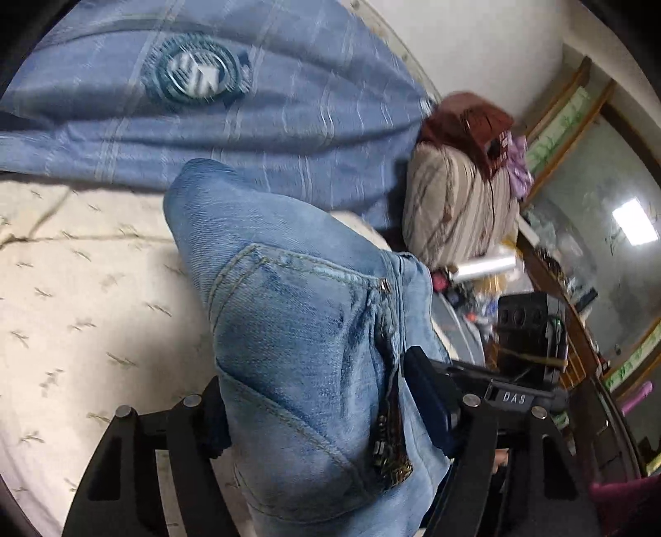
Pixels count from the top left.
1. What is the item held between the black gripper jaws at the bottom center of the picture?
A folded piece of denim clothing
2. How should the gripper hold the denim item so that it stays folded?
Grip it firmly across all its layers and move it slowly so it doesn't unfold.
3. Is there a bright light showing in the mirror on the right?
Yes, there is.
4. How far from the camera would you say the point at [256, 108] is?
around 29.4 cm
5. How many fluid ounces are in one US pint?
16 fluid ounces
